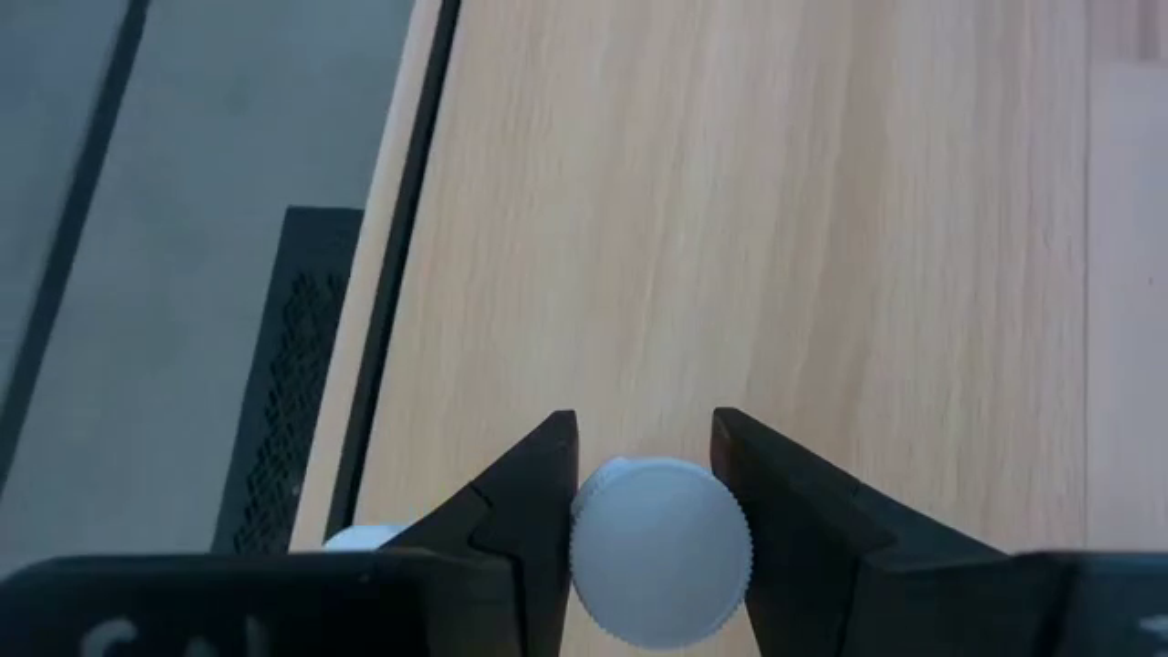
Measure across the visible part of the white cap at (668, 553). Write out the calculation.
Real span ≈ 2.4 cm
Opposite edges: (572, 553), (750, 553)
Span in the image = 750 - 572 = 178 px
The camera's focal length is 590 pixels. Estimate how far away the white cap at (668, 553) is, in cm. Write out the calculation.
Distance from the camera = focal length * real span / span in the image = 590 * 2.4 / 178 = 8.0 cm
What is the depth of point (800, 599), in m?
0.07
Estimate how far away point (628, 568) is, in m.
0.08
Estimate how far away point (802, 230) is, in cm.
17.4
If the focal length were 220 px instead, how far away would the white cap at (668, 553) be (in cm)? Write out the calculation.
Distance from the camera = focal length * real span / span in the image = 220 * 2.4 / 178 = 3.0 cm
